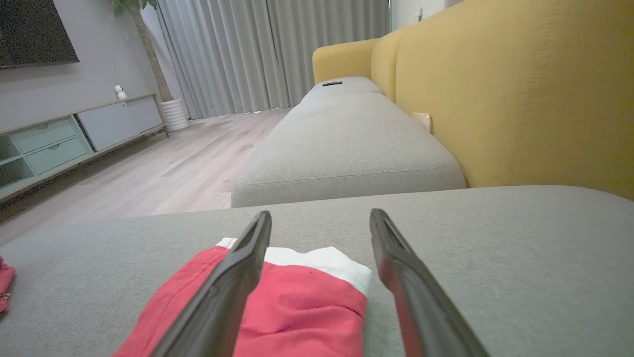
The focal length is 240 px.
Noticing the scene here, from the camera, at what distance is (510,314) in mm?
178

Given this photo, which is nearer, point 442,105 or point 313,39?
point 442,105

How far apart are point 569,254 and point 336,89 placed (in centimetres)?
159.5

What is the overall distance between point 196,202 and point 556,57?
137.2 cm

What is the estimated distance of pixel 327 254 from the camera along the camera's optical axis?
193 millimetres

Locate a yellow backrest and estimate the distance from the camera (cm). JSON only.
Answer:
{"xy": [520, 89], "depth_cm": 39.4}

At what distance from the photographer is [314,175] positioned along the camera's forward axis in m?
0.55

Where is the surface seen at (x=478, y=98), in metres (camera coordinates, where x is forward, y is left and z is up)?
(0.502, -0.337, 0.210)

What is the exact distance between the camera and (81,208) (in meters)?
1.40

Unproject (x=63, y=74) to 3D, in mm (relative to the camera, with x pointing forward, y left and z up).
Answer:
(2011, 2228, 1086)

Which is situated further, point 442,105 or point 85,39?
point 85,39

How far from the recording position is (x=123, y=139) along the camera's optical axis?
220.1cm

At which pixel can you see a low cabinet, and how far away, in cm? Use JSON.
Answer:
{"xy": [60, 144], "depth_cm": 169.5}

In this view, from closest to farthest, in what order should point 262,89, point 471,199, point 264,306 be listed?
point 264,306 < point 471,199 < point 262,89

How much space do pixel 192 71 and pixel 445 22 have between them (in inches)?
148.49

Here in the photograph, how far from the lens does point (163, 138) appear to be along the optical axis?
9.312 feet

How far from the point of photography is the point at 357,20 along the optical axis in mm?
3028

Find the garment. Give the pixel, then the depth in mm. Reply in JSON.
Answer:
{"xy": [302, 307], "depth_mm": 161}

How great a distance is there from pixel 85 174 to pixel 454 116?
2.71 metres

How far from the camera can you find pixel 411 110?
1.03 m
